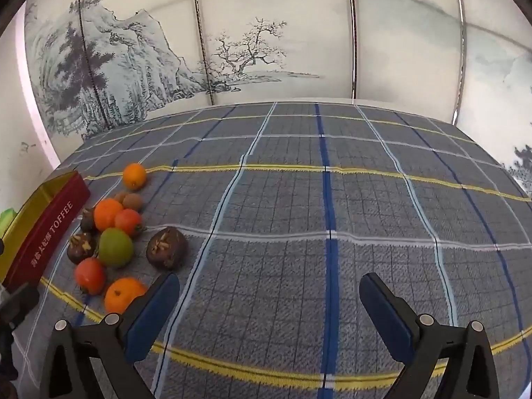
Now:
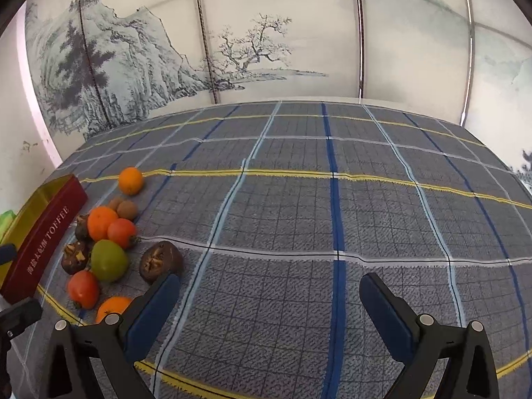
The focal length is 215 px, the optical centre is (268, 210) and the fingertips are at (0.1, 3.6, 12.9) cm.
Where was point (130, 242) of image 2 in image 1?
[136, 231]
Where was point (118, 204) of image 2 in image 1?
[123, 197]
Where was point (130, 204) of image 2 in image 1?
[135, 197]
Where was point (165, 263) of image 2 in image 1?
[171, 247]
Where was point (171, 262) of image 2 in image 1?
[177, 247]
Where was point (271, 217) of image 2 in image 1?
[269, 206]
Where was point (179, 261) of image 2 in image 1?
[184, 246]
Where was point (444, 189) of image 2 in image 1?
[431, 180]
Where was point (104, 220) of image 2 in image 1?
[111, 211]
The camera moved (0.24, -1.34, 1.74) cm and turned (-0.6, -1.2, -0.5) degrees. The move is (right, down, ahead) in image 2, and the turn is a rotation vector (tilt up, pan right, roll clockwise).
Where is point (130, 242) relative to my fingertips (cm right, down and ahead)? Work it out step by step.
Same point in image 1: (136, 231)
Lens distortion: too large to triangulate
Depth by eye ≈ 17.3 cm
Right of the camera ≈ -13.1 cm
Down from the camera ≈ 3.1 cm
From the fingertips = (right, down, depth) - fingertips = (-13.1, 3.1, 17.3) - (0.1, 3.6, 12.9) = (-13.2, -0.5, 4.4) cm
Would closing now pinch that exact spot? no
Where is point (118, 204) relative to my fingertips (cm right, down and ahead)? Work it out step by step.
Same point in image 1: (123, 197)
Lens distortion: too large to triangulate
Depth by eye ≈ 20.4 cm
Right of the camera ≈ -17.4 cm
Down from the camera ≈ -0.7 cm
From the fingertips = (right, down, depth) - fingertips = (-17.4, -0.7, 20.4) - (0.1, 3.6, 12.9) = (-17.5, -4.3, 7.5) cm
Would closing now pinch that exact spot? no
